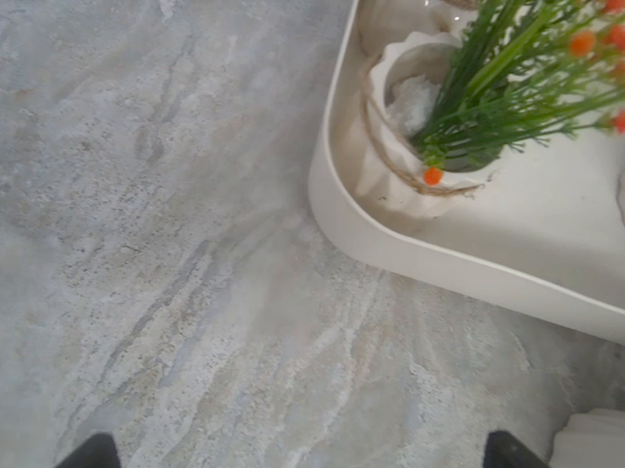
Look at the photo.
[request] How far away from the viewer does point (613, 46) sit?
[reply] 0.141 meters
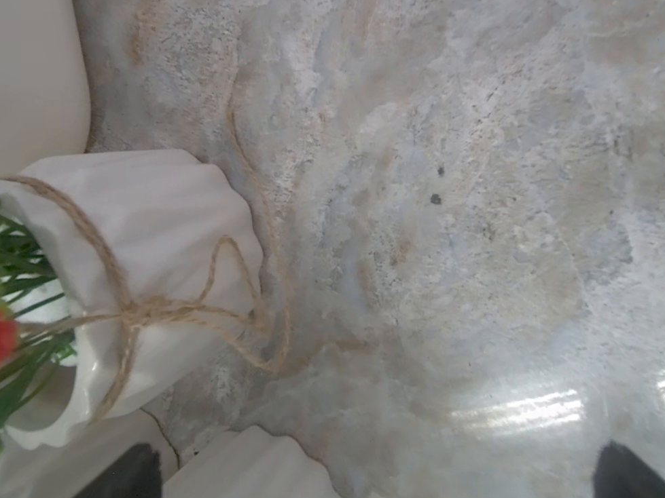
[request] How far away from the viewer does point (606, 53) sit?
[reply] 0.141 meters
